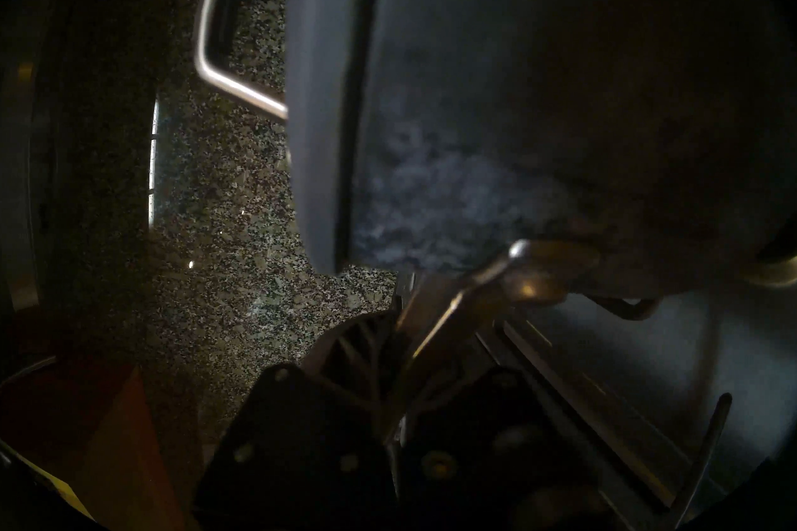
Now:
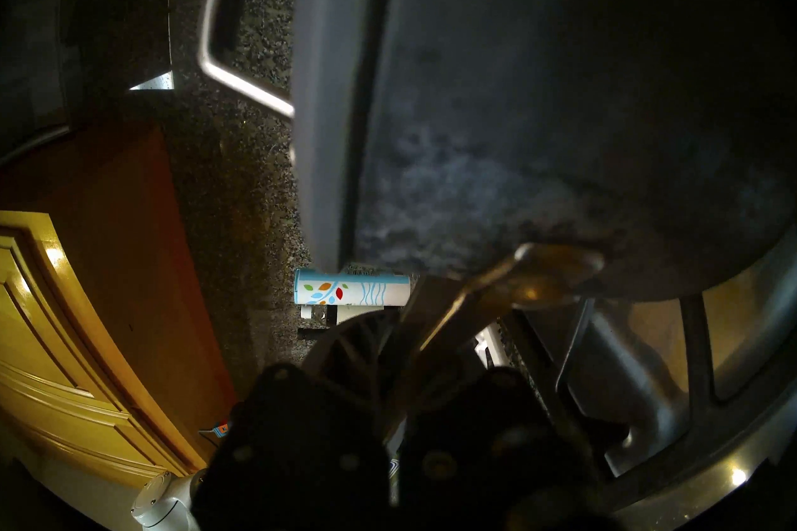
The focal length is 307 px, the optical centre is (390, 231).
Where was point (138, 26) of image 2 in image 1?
[116, 285]
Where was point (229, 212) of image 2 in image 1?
[198, 434]
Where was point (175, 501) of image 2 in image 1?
out of view
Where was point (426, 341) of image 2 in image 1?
on the gripper
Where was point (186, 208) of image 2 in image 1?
[159, 427]
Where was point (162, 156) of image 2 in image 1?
[139, 390]
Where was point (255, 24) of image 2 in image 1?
[227, 299]
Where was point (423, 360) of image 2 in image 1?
on the gripper
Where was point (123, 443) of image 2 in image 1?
out of view
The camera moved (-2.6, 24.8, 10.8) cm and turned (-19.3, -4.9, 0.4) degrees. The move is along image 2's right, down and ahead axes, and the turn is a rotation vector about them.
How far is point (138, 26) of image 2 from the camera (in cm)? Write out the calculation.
Match in image 1: (116, 285)
Lens distortion: too large to triangulate
Depth ≈ 37.2 cm
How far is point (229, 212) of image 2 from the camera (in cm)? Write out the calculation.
Match in image 1: (198, 434)
Lens distortion: too large to triangulate
Depth ≈ 58.2 cm
